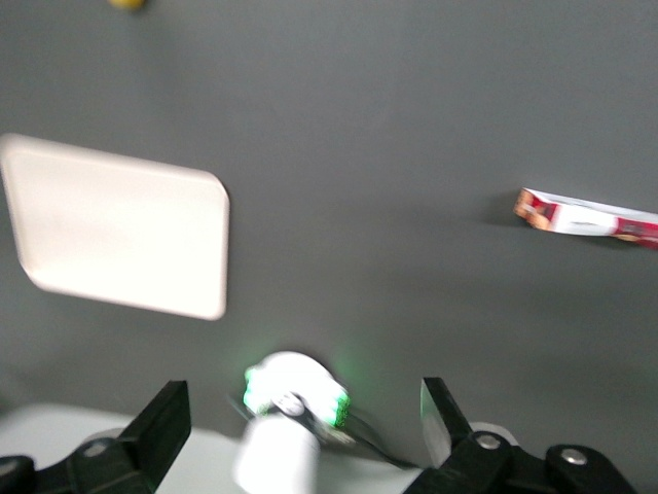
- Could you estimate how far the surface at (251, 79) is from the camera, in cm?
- About 49.9 centimeters
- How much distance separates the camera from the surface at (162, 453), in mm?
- About 125 millimeters
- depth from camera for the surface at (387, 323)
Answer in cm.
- About 62.6 centimeters
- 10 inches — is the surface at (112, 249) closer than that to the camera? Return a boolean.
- False
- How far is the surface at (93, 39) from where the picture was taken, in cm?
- About 49.4 centimeters
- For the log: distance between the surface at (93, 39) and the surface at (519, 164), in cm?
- About 56.1 centimeters
